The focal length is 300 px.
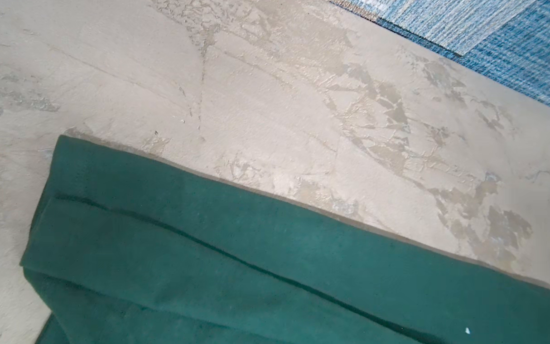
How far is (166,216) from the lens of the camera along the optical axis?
0.204 m

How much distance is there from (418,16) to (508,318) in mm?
322

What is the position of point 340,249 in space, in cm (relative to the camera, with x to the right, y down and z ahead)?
(4.9, 5.9, 26.2)

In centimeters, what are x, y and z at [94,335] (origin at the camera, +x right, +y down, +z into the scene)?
(-10.7, 9.2, 15.7)

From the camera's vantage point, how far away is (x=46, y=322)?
0.148 meters

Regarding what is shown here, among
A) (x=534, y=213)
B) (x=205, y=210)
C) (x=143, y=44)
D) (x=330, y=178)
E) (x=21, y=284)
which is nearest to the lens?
(x=21, y=284)

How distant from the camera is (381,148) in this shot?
0.337 meters

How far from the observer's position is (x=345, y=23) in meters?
0.385

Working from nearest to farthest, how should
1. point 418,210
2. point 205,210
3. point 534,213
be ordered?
1. point 205,210
2. point 418,210
3. point 534,213

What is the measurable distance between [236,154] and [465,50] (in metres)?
0.378

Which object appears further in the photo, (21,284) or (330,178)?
(330,178)

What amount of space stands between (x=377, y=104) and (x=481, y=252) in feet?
0.542

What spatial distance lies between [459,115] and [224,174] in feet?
0.998

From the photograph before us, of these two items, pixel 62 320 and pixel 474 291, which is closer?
pixel 62 320

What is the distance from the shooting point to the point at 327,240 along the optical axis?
0.259 metres

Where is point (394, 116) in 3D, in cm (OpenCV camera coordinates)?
(11.7, -5.3, 36.4)

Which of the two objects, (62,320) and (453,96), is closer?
(62,320)

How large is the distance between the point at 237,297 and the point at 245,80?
0.583 ft

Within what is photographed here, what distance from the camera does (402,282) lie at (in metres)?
0.280

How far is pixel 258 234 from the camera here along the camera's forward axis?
0.233m

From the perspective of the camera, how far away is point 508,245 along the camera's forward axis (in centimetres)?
37.2

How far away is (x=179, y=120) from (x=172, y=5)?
11.4 centimetres

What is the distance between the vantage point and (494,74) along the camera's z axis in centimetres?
51.4
